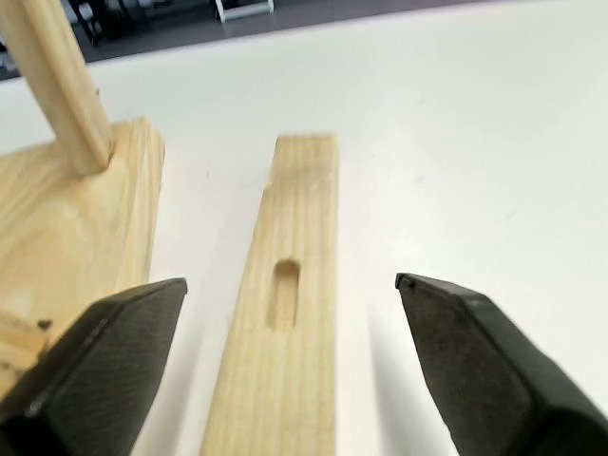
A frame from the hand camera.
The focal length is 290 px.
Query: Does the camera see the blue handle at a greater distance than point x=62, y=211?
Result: I'd need a view that shows the blue handle, and this one doesn't.
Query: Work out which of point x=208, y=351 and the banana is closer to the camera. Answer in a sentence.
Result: I don't see the banana anywhere in the frame.
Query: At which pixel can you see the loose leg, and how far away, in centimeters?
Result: x=276, y=400, 8.6 centimetres
